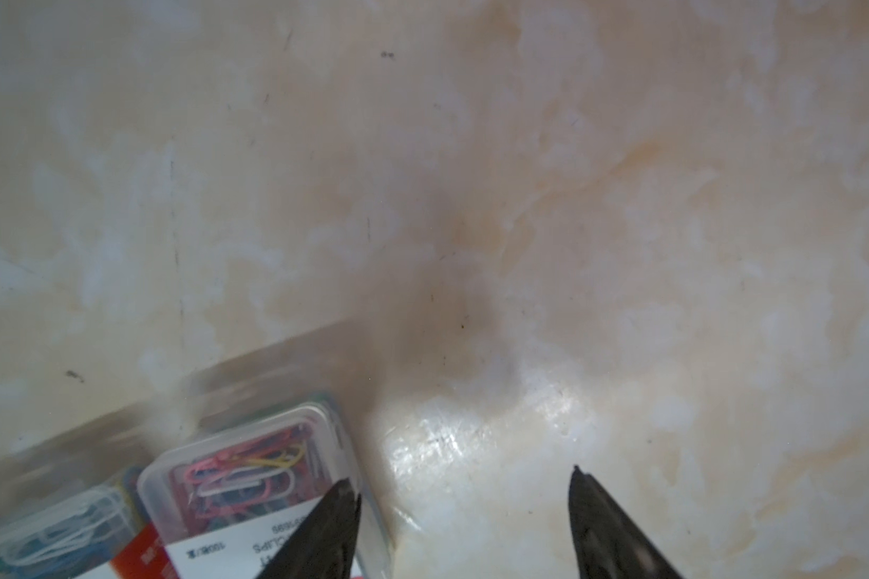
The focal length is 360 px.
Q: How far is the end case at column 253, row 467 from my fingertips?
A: about 0.060 metres
